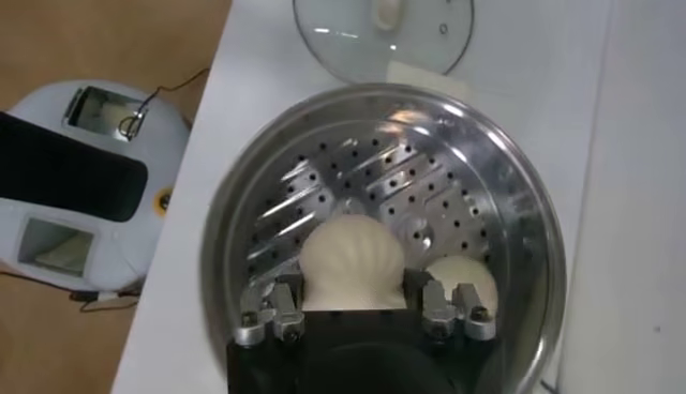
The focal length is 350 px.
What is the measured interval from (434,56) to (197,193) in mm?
405

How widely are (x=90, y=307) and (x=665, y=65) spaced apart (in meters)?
1.54

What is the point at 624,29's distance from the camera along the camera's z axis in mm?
571

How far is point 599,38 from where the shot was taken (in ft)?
1.87

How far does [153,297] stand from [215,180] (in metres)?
0.17

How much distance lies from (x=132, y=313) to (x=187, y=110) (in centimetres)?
69.7

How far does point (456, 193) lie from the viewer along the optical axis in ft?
1.21

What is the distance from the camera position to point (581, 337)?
0.50 meters

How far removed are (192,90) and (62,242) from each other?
2.063 feet

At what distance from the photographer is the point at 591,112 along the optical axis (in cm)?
55.5

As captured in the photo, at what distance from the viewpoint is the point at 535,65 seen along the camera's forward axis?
0.56 m

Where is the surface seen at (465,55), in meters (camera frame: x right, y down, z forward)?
(0.188, -0.232, 0.548)

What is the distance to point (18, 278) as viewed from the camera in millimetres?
1103

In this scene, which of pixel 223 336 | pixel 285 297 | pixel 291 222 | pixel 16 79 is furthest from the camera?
pixel 16 79

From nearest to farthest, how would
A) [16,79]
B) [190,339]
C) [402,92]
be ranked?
[402,92], [190,339], [16,79]

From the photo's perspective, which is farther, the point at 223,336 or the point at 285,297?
the point at 223,336

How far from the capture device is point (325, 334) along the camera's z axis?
15.2 cm

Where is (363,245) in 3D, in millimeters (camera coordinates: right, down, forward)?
(12, 26, 220)

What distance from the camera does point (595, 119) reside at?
0.56 meters

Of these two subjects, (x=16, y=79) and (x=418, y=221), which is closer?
(x=418, y=221)

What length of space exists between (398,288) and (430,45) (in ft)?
1.46

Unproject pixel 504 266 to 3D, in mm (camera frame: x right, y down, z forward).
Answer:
(154, 61, 341)
